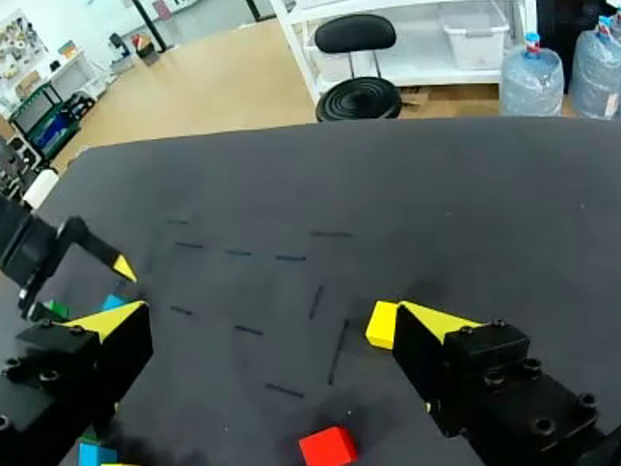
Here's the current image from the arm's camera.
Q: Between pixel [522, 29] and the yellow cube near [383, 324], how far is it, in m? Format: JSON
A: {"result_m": 1.547}
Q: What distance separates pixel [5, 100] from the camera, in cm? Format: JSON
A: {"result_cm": 272.8}
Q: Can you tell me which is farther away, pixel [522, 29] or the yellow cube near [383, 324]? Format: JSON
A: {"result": "pixel [522, 29]"}
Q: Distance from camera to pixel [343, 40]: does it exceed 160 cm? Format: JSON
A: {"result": false}
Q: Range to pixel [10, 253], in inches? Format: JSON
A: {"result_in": 8.8}
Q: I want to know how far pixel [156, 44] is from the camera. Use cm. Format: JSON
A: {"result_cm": 373.4}
